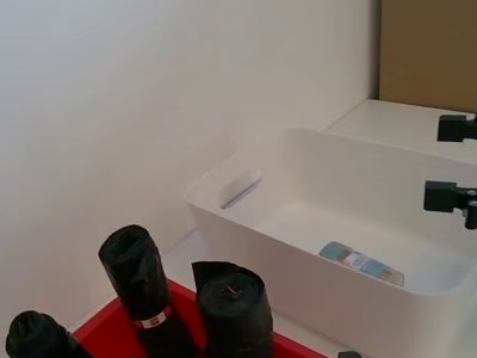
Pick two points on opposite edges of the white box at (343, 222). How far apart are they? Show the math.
Actual size ≈ 21.9 cm
Edge pixels: (298, 321), (379, 144)
Size in pixels = √((379 − 298)² + (321 − 144)²) = 195 px
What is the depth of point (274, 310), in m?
0.506
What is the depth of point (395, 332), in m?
0.385
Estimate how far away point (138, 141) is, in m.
0.550
